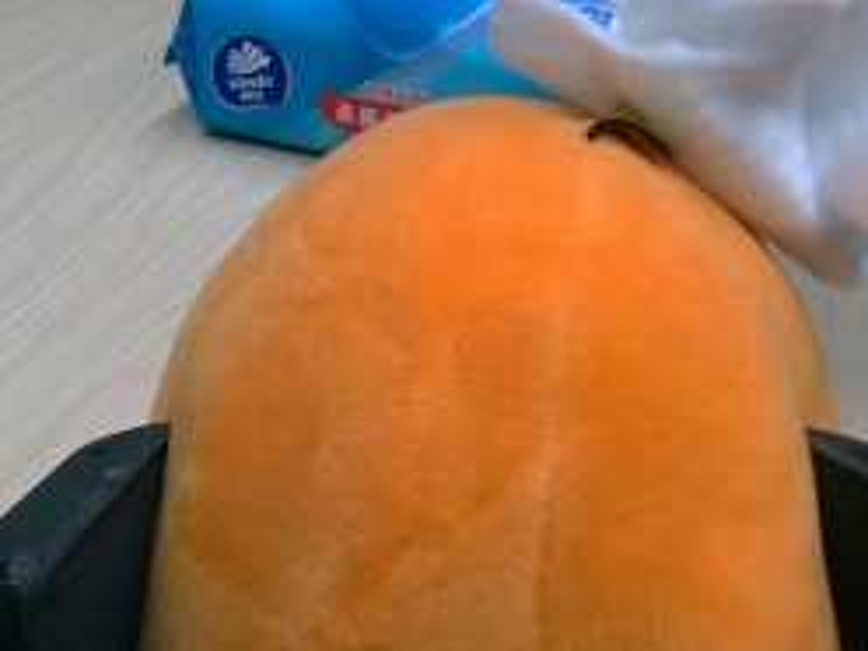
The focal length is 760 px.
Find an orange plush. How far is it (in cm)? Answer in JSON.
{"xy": [491, 624], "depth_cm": 6.4}
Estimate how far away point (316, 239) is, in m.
0.083
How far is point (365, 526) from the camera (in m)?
0.068
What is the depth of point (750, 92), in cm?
10.2
